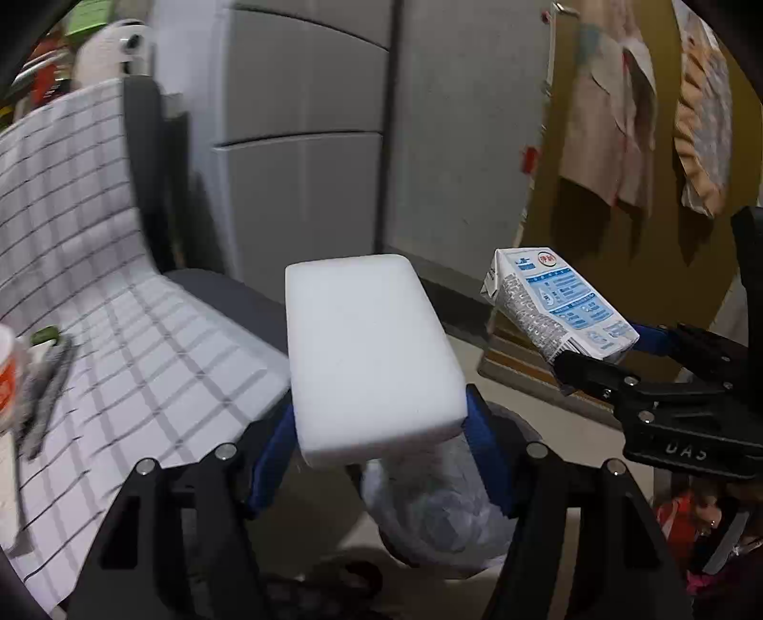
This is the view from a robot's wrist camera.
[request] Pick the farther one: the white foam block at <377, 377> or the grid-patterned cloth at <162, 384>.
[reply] grid-patterned cloth
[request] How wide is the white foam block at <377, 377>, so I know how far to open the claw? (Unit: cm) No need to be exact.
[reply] 6
